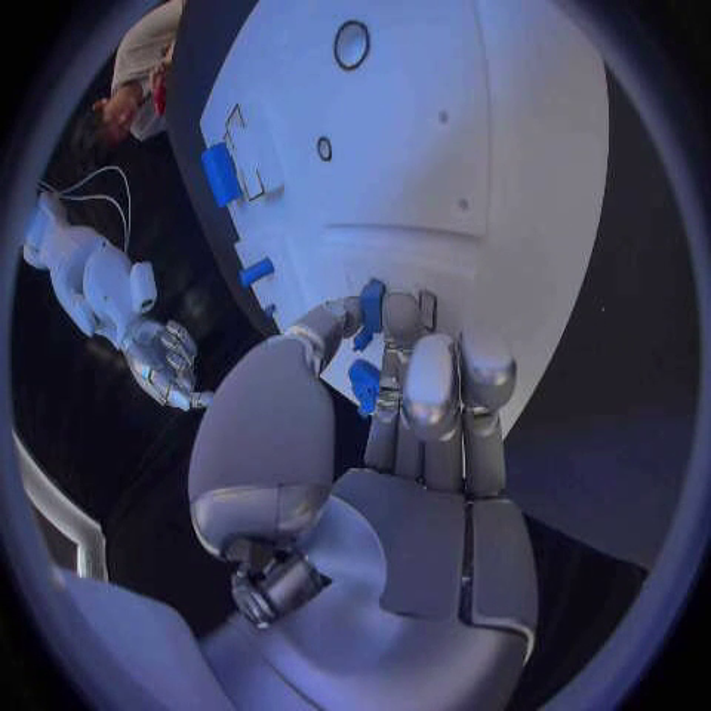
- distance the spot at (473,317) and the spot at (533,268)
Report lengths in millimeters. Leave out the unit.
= 40
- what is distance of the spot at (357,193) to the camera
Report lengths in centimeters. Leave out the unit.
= 9.8
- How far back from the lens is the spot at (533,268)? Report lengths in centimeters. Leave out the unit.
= 6.7
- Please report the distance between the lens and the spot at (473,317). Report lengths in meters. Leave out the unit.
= 0.101
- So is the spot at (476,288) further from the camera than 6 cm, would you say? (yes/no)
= Yes.
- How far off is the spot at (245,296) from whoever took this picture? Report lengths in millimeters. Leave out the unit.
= 443
